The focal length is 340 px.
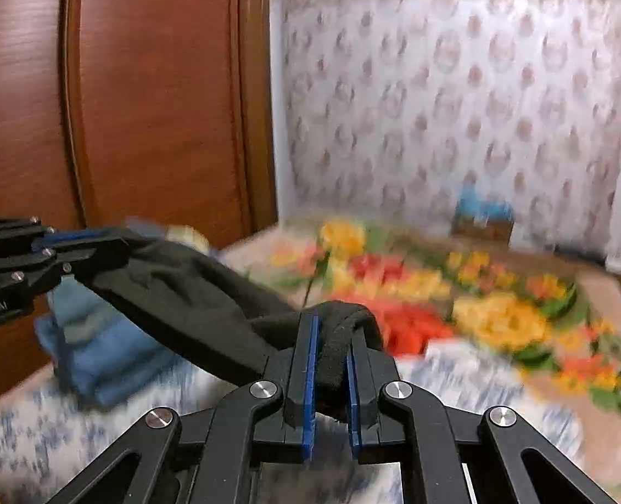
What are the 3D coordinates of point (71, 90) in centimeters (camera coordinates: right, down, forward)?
(-64.5, -41.8, 66.3)

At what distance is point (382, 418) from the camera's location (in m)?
0.074

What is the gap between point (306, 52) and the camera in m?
1.966

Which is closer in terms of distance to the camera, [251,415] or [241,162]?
[251,415]

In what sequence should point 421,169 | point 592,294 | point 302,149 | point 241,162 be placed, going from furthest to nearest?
1. point 302,149
2. point 421,169
3. point 241,162
4. point 592,294

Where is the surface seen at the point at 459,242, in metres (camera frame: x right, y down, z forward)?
(0.613, -0.035, 1.312)

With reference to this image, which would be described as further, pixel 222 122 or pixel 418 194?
pixel 418 194

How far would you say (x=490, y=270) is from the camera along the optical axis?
1112 millimetres

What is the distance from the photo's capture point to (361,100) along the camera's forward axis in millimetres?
1933

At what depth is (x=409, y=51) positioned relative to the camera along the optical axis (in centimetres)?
166.7

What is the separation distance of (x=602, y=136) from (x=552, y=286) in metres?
1.080

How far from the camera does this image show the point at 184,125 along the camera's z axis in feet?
3.452

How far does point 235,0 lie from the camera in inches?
41.38

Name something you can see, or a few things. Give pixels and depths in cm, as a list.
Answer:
- wooden wardrobe (139,72): 83.6 cm
- bright floral blanket (469,298): 98.1 cm
- pants (188,298): 18.0 cm

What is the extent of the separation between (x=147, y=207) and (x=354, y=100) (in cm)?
147.8

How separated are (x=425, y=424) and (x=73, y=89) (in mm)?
1009

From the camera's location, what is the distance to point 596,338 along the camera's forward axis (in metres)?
0.716

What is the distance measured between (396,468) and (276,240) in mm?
1125
